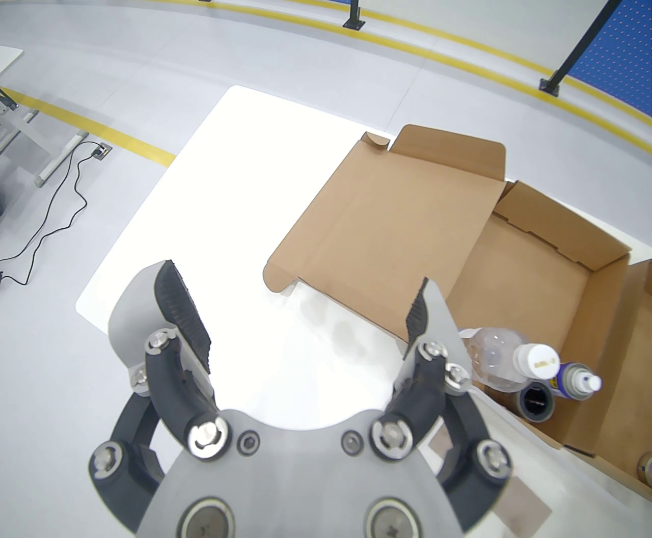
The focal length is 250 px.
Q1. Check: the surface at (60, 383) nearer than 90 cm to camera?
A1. No.

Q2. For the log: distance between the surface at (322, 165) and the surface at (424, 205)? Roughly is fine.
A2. Roughly 21 cm.

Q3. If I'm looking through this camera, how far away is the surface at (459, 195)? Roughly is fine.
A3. Roughly 38 cm.

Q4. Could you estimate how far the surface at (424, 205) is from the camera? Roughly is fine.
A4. Roughly 40 cm.

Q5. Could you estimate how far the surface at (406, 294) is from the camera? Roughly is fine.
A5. Roughly 35 cm.

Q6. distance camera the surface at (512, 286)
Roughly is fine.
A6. Roughly 39 cm.

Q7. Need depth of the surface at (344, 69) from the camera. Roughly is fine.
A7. Roughly 164 cm.

